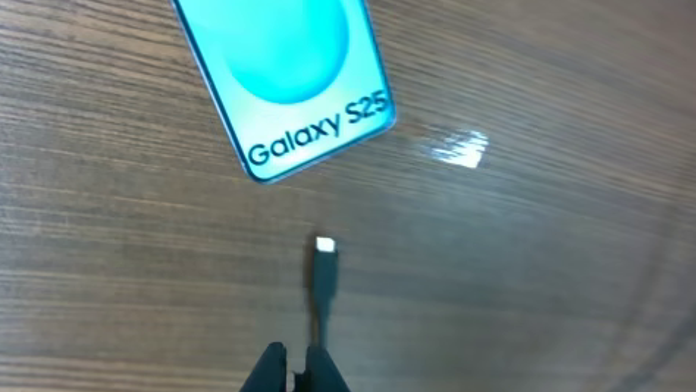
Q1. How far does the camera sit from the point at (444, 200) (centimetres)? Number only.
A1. 24.2

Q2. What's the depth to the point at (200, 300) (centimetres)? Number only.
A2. 20.6

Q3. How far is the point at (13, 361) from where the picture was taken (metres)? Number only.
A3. 0.181

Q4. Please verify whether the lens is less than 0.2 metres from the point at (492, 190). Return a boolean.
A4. False

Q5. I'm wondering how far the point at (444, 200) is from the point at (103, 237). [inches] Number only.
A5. 6.2

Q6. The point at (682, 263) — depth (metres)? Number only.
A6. 0.332

